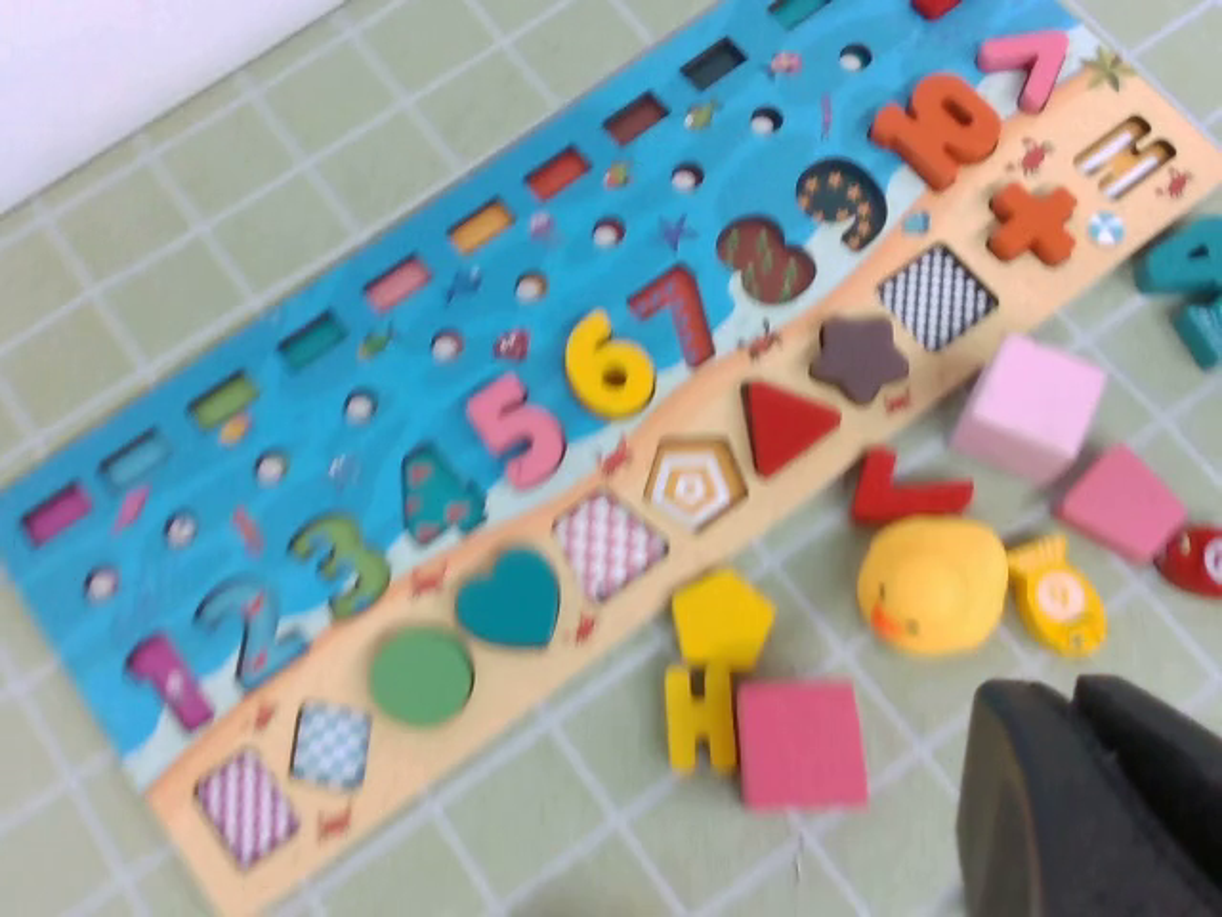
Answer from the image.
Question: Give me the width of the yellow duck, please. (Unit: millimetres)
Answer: 48 mm

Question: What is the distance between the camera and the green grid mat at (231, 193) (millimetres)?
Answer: 468 mm

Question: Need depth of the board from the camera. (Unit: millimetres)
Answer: 423 mm

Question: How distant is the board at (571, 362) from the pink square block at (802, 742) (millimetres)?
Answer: 158 mm

